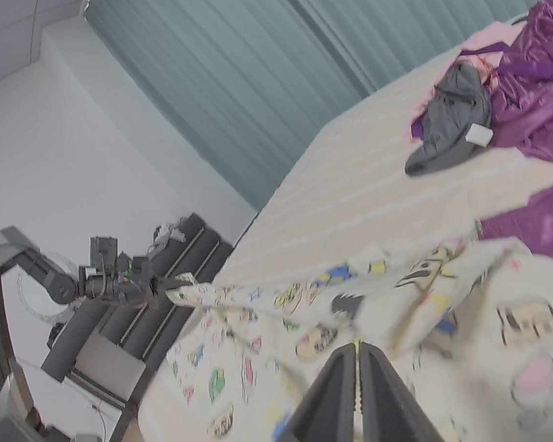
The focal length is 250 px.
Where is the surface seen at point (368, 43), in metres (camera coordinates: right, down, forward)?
(0.466, -1.025, 1.184)

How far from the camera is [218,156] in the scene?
234.4cm

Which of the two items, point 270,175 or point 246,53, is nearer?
point 246,53

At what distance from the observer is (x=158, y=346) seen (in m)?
1.693

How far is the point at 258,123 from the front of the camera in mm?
1946

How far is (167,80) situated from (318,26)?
1.384 meters

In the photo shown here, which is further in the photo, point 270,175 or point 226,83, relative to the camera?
point 270,175

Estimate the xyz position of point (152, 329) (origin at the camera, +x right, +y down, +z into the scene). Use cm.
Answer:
(-91.4, 74.8, 170.7)

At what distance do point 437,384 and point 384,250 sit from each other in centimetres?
14.6

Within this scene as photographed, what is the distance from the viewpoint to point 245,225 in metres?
2.548

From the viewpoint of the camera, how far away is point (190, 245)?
209.3 cm

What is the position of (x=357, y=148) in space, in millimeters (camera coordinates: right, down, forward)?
(201, -188, 604)

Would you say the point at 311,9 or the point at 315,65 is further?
the point at 315,65

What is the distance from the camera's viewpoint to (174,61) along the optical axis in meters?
1.858

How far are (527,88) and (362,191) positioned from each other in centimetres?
28.6

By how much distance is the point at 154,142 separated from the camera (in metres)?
2.136

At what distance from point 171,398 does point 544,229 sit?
1.775ft

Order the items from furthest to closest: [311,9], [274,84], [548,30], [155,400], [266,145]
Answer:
[266,145]
[274,84]
[311,9]
[155,400]
[548,30]

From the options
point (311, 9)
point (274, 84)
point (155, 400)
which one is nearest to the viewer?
point (155, 400)

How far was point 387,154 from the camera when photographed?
17.17 inches

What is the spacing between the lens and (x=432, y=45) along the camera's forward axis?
1017 mm

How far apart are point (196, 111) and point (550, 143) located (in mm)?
2346

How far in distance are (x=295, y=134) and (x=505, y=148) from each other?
176.8 centimetres
